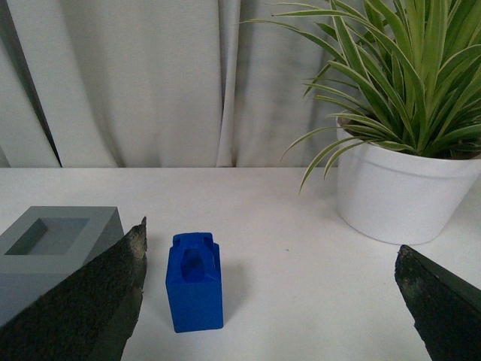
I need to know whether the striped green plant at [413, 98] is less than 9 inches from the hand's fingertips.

no

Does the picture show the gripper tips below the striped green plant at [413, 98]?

yes

